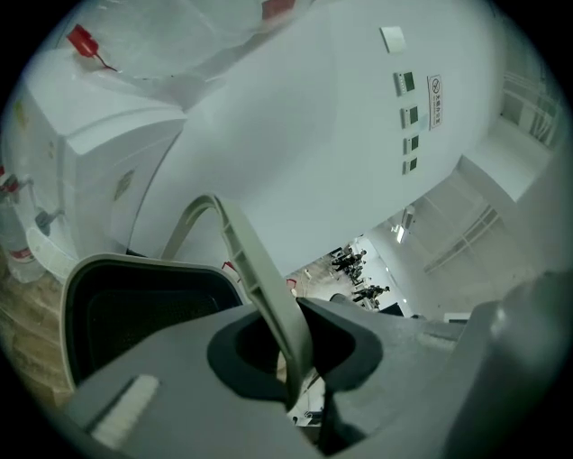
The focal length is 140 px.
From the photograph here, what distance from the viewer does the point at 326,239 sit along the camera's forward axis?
2.652 feet

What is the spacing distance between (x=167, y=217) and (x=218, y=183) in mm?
252

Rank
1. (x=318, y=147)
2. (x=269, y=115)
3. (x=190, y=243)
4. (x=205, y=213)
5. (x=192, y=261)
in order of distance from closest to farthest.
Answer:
(x=269, y=115) → (x=318, y=147) → (x=205, y=213) → (x=190, y=243) → (x=192, y=261)

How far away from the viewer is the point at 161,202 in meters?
0.365

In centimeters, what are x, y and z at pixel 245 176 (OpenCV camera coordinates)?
(-12.8, -16.7, 40.2)

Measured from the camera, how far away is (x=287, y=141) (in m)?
0.355

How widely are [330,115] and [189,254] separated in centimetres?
80.2

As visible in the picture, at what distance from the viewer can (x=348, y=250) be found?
15.338ft

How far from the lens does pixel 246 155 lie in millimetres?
356

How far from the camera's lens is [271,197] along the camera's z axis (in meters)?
0.486

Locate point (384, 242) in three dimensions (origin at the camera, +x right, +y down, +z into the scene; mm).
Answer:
(3849, 492, 4681)

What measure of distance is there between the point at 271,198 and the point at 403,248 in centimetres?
579.7

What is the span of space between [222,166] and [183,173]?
121 mm

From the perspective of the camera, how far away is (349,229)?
2.605 feet

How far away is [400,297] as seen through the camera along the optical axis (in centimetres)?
369.7

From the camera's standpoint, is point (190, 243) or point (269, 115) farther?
point (190, 243)

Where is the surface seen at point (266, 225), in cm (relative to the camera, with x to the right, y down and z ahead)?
(-8.8, -1.6, 58.8)

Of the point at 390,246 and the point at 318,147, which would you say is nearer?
the point at 318,147

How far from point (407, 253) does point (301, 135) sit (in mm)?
5837

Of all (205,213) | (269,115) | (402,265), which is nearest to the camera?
(269,115)

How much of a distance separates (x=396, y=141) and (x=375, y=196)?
0.290m

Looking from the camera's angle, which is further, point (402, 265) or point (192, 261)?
point (402, 265)

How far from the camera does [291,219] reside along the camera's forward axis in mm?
601
